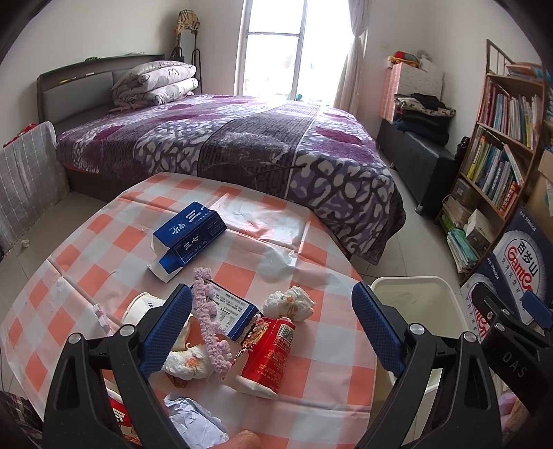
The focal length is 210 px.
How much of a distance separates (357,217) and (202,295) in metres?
0.39

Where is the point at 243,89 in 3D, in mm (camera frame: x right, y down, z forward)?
(-355, -1727, 2229)

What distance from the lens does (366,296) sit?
0.302 feet

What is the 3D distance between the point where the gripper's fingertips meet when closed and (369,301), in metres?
0.06

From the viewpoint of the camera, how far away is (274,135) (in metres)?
0.60

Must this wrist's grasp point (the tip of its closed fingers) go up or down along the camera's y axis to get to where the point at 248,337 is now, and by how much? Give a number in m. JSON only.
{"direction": "down", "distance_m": 0.090}

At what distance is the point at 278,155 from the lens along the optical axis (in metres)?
0.52

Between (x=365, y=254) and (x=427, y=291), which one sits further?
(x=365, y=254)

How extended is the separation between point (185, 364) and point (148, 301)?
3.94 inches

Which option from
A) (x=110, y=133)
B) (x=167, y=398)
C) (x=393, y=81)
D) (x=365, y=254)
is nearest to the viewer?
(x=167, y=398)

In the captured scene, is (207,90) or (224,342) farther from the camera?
(207,90)

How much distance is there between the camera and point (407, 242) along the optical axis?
0.85m

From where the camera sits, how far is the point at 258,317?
0.811 feet

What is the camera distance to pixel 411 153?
45.62 inches

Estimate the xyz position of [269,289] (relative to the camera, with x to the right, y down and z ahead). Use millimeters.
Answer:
(-4, 90, 308)

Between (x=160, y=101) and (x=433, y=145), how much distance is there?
199.9 centimetres

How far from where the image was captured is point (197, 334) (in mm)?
227

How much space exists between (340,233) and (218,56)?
105.72 inches

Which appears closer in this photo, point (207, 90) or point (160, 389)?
point (160, 389)

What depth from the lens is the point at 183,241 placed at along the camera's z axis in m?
0.31

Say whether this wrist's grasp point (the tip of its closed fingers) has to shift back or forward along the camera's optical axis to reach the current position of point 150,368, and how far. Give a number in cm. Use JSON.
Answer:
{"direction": "back", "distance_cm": 7.4}

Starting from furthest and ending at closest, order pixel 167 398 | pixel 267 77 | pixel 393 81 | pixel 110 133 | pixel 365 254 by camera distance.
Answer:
pixel 267 77
pixel 393 81
pixel 110 133
pixel 365 254
pixel 167 398

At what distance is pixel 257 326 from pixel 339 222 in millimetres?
367

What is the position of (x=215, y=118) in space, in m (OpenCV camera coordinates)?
(-0.225, -0.437, 0.745)

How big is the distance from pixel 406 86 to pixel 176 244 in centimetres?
207.9

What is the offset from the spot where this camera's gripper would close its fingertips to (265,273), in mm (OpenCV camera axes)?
(-10, 35, 197)

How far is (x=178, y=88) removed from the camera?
4.567ft
